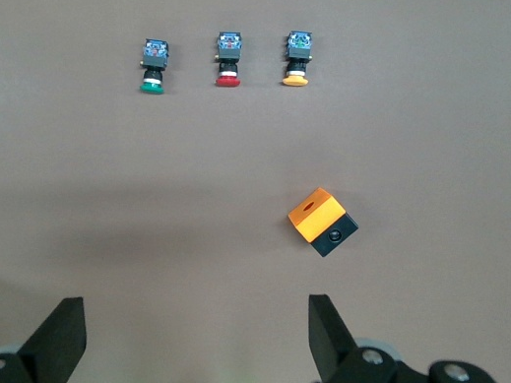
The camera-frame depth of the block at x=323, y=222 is 22.1 in.
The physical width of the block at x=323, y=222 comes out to 2.8 in.
